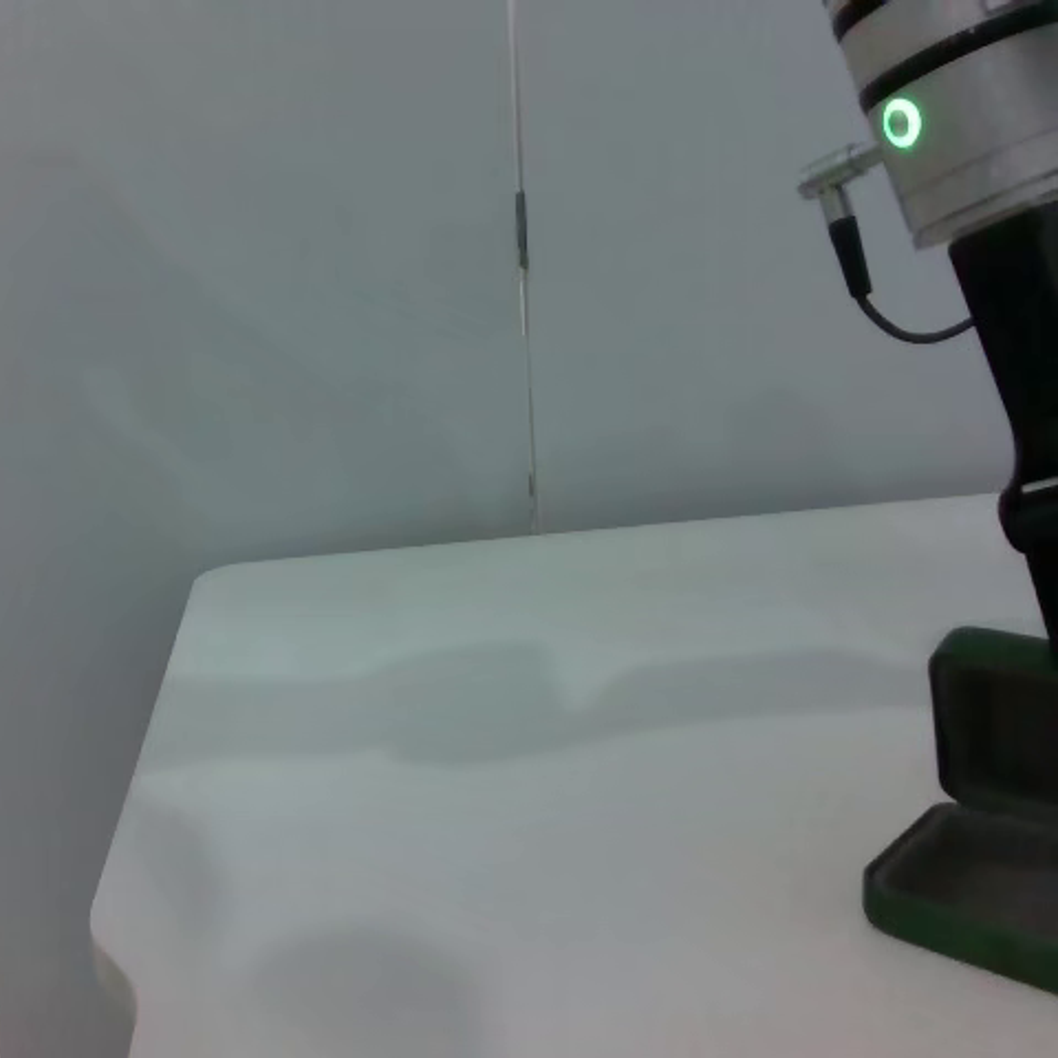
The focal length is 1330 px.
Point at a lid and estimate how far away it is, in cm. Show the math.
Position in the image: (992, 677)
Endpoints: (994, 631), (994, 810)
Size in pixels = 810 - 631 = 179 px
Physical size ≈ 6.0 cm
Distance = focal length * physical size / size in pixels = 1330 * 6.0 / 179 = 44.6 cm
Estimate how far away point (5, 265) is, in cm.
79.6
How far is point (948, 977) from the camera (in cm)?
40.5
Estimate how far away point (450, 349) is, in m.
0.822
